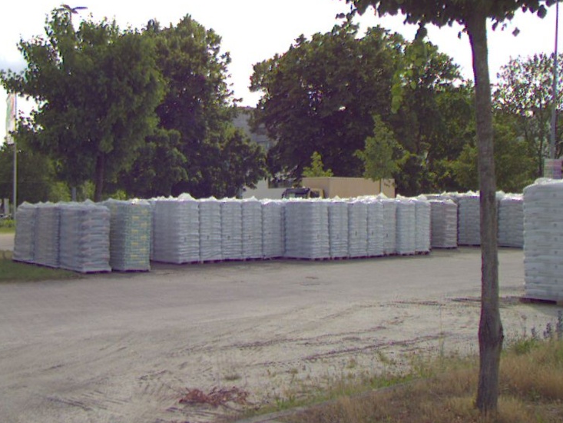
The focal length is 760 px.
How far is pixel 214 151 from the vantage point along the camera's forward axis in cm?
7280

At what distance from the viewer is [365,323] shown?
10155 millimetres

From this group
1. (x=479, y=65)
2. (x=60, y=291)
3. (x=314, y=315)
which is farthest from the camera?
(x=60, y=291)

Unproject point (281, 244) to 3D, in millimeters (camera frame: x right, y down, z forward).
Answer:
(-54, 991, 23700)

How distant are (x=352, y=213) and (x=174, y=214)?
19.8 ft

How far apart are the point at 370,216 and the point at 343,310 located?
13.4m

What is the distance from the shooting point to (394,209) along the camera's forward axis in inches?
1014

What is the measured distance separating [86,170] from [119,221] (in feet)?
11.6

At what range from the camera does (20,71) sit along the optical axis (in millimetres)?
21865

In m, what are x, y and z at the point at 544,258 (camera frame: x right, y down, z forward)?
(3.94, 0.69, 12.38)

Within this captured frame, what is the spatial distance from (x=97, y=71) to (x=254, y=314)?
11.6 metres

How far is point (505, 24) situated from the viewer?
558 centimetres

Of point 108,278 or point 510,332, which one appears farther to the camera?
point 108,278

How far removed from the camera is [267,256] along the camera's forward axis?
23245mm

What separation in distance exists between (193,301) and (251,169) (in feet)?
200

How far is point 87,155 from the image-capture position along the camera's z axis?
21.3 meters

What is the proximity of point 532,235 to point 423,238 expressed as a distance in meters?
14.3

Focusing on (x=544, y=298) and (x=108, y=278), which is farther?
(x=108, y=278)

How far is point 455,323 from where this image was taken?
1000cm

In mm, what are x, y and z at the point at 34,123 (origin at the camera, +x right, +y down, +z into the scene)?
(-7415, -2529, 22027)

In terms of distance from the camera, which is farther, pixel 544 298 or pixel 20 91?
pixel 20 91

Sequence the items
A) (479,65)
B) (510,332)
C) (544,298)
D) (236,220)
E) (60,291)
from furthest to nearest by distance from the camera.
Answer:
(236,220) → (60,291) → (544,298) → (510,332) → (479,65)

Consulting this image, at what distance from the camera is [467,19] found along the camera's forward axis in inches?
197
